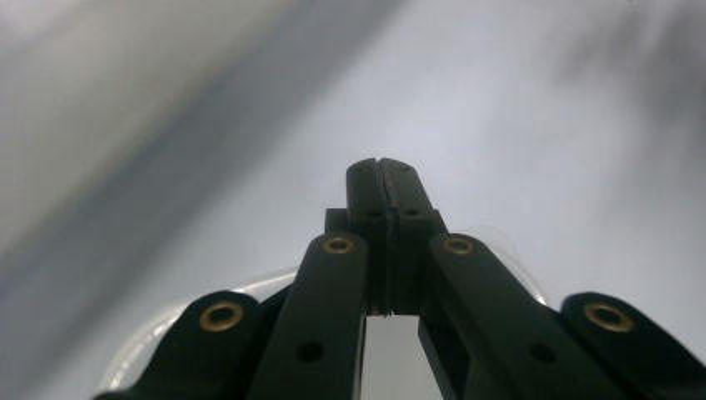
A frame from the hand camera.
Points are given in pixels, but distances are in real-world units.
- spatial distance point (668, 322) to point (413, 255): 0.171 meters.
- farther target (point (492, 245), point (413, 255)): Point (492, 245).
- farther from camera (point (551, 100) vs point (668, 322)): Point (551, 100).
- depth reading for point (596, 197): 0.192 meters.
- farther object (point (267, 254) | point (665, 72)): Point (665, 72).
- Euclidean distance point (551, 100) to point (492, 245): 0.098 meters.
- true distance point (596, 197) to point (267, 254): 0.173 meters.
